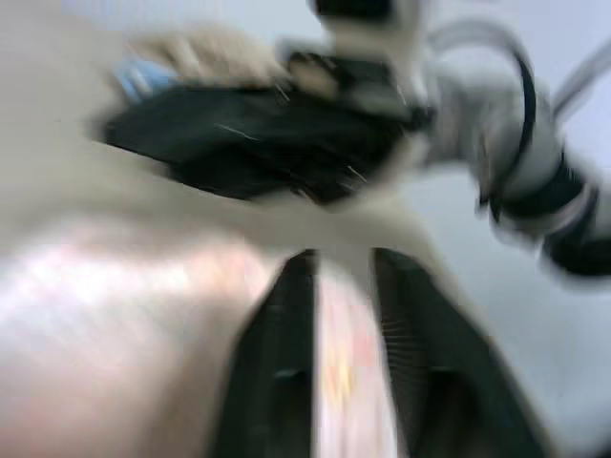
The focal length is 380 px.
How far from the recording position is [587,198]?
0.253 metres

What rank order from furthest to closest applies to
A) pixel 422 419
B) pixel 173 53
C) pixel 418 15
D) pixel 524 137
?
pixel 173 53
pixel 524 137
pixel 418 15
pixel 422 419

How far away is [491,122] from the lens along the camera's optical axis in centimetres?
22.2

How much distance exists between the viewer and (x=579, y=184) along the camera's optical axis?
9.77 inches

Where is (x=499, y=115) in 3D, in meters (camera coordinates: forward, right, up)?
(0.221, 0.116, 0.068)

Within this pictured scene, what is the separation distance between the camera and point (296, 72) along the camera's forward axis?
5.67 inches

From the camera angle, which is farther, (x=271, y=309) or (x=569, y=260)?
(x=569, y=260)

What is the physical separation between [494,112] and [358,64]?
11.4 cm

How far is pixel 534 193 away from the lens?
0.244 m

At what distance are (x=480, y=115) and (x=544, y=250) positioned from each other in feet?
0.440

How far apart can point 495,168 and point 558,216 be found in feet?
0.205

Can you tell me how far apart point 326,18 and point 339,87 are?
0.027m

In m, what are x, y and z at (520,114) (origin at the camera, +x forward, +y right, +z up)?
(0.220, 0.128, 0.069)

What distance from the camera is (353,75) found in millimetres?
151

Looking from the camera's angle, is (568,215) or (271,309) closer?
(271,309)

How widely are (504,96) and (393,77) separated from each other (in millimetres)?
100

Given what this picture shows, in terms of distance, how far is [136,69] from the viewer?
1.145 feet

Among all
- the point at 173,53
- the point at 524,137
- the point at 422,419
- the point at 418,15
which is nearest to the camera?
the point at 422,419

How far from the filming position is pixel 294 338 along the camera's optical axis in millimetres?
67

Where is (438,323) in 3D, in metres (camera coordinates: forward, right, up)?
(0.068, 0.024, -0.017)

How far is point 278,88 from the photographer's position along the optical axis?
0.449 ft
